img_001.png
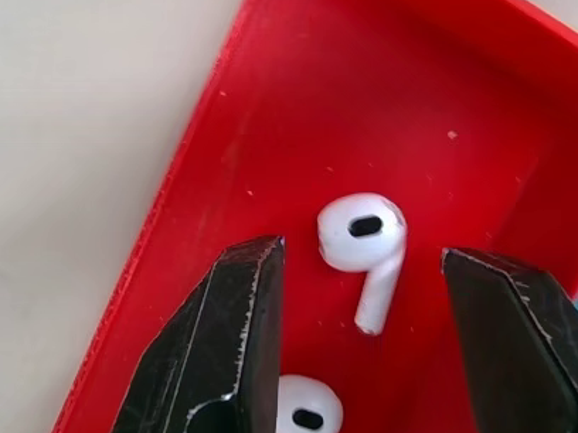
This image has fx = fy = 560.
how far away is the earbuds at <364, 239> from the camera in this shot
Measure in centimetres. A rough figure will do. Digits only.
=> 11
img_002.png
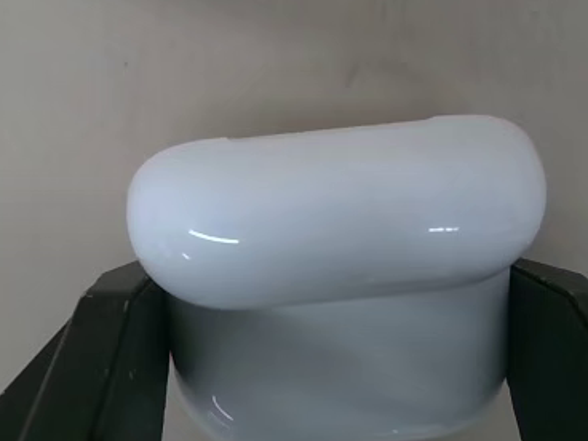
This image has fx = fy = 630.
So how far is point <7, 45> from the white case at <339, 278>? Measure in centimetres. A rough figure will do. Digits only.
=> 6
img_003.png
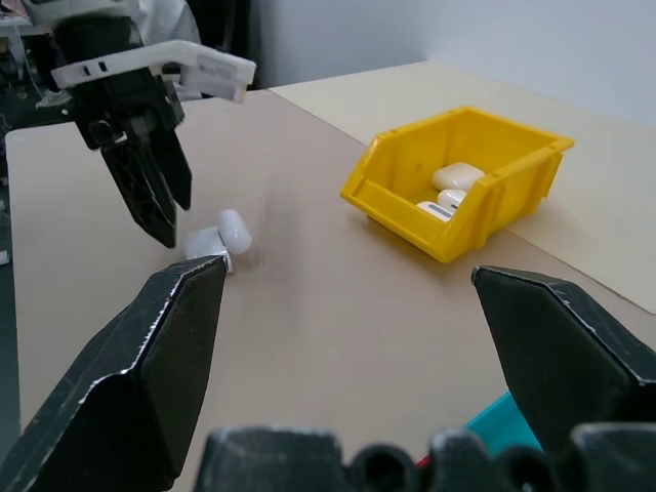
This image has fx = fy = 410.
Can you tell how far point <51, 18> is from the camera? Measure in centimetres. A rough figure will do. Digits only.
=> 22
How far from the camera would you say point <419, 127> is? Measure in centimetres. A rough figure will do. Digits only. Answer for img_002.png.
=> 8
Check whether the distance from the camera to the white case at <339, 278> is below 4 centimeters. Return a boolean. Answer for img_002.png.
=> false
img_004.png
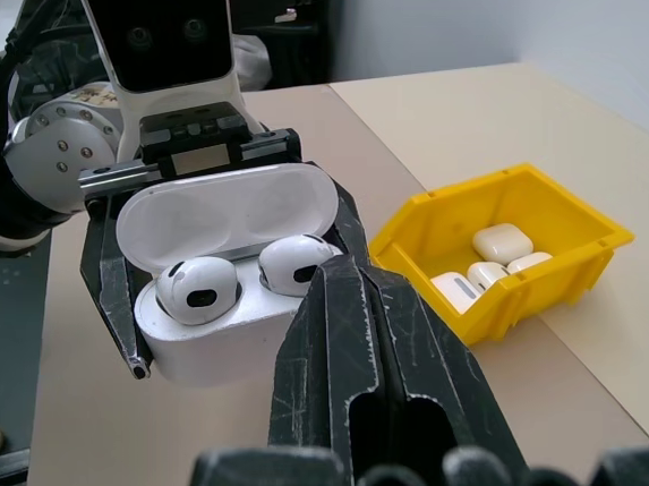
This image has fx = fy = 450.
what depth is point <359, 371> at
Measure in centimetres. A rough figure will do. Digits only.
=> 6
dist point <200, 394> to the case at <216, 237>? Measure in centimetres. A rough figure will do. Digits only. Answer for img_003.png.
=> 25
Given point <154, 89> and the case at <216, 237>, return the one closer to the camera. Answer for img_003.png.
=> point <154, 89>
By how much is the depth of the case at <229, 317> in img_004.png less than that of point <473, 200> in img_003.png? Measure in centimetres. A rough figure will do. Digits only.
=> 19
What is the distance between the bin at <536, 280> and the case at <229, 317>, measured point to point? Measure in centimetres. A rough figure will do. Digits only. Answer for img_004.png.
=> 26
